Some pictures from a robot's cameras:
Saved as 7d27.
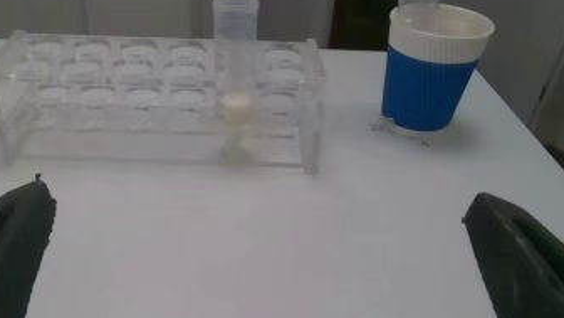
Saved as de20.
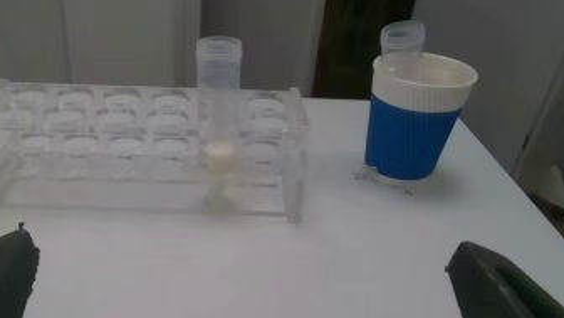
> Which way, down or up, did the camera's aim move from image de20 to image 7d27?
down
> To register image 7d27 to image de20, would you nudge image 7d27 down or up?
down
